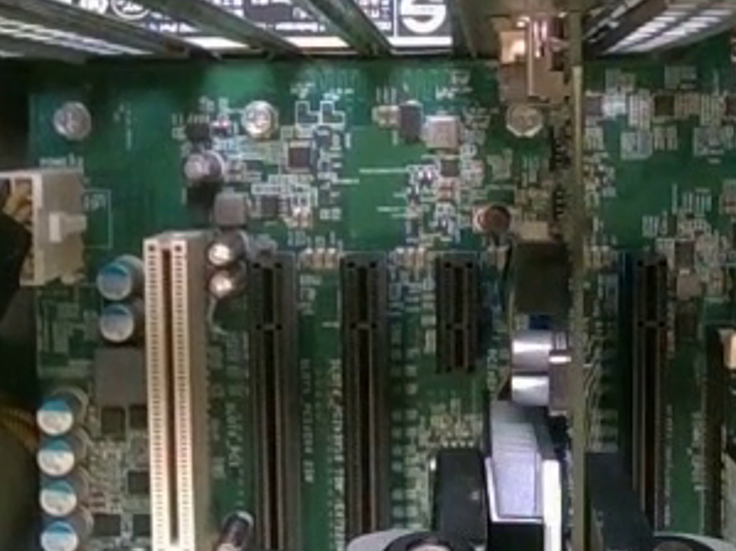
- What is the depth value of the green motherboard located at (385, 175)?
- Roughly 214 millimeters.
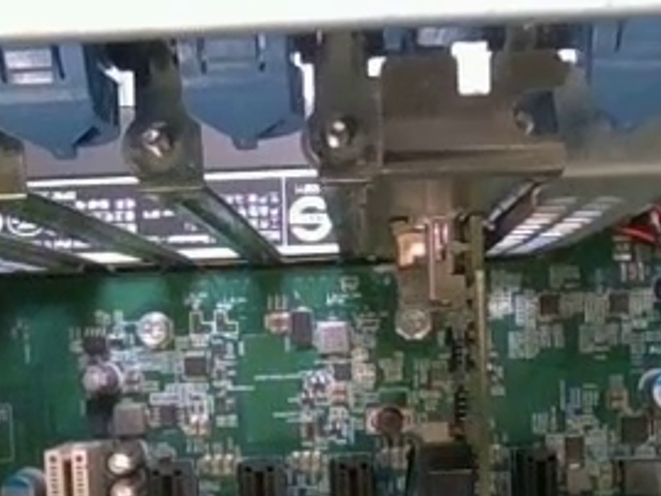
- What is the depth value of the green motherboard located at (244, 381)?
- Roughly 218 millimeters.
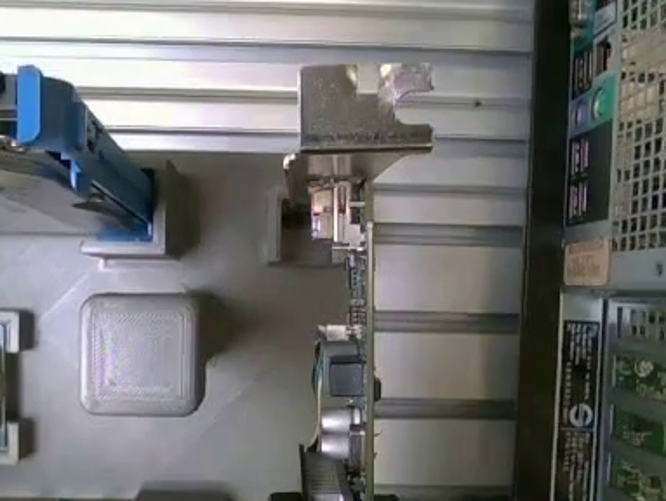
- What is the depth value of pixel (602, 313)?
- Roughly 298 millimeters.
